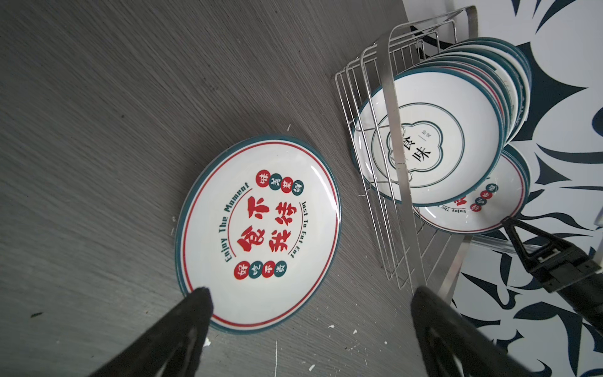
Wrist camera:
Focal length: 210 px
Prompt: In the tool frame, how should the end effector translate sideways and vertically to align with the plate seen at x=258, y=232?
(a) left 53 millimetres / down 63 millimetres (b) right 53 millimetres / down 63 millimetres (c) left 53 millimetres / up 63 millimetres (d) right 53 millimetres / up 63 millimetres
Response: a

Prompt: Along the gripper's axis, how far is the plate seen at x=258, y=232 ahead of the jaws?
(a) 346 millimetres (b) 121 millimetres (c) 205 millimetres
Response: b

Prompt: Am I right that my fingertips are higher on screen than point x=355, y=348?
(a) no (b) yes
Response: b

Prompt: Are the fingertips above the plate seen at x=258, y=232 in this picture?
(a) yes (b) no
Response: b

